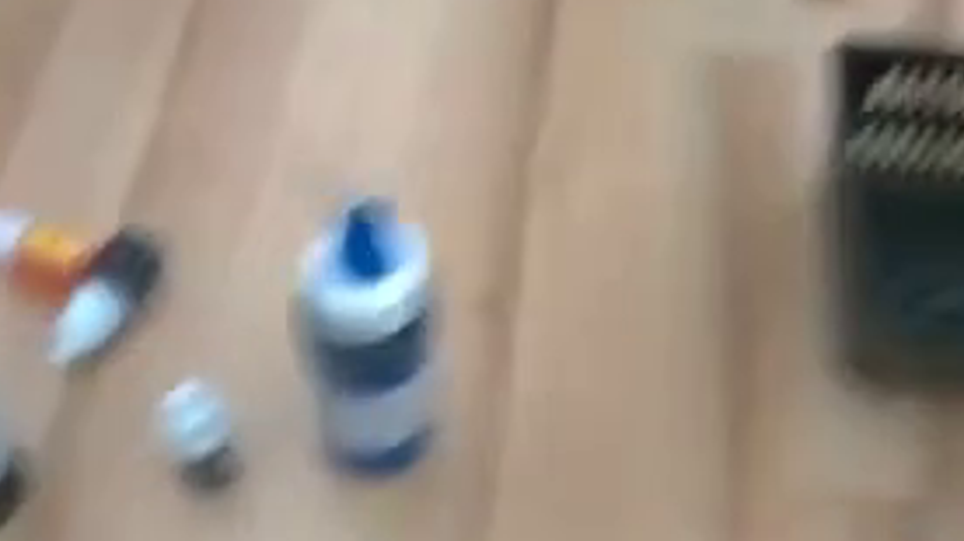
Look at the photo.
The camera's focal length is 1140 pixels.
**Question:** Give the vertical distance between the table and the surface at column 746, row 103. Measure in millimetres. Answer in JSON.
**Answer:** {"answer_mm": 0}

